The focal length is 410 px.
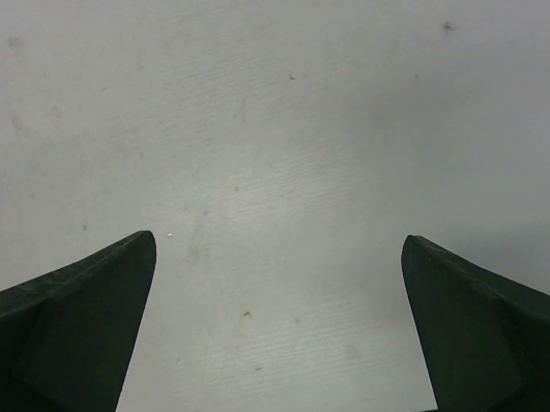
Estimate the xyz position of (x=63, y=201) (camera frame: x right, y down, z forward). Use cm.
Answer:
(-21.7, -0.5, 42.2)

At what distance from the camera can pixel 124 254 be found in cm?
12.2

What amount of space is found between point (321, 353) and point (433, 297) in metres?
0.26

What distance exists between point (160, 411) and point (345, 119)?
0.32m

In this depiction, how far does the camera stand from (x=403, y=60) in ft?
1.15

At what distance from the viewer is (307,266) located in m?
0.36

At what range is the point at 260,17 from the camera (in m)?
0.38

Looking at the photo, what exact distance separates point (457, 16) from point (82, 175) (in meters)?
0.39

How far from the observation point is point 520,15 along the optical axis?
0.33 meters

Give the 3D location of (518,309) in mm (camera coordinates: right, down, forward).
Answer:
(48, 20, 79)

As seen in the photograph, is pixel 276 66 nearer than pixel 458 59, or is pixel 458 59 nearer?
pixel 458 59

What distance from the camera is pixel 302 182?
36.8 cm

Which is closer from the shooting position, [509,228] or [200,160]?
[509,228]

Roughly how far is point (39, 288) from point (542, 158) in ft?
1.19

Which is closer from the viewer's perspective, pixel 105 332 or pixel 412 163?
pixel 105 332

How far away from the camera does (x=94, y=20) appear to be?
420mm

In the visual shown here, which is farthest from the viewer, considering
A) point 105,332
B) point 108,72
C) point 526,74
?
point 108,72

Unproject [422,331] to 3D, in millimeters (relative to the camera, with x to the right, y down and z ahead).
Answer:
(46, 39, 126)

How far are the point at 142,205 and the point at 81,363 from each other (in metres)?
0.32

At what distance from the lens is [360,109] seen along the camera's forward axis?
35.8 centimetres

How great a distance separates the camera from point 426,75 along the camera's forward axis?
13.61 inches

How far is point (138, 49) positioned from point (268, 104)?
150mm

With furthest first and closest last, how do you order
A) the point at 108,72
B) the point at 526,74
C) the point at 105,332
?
the point at 108,72
the point at 526,74
the point at 105,332
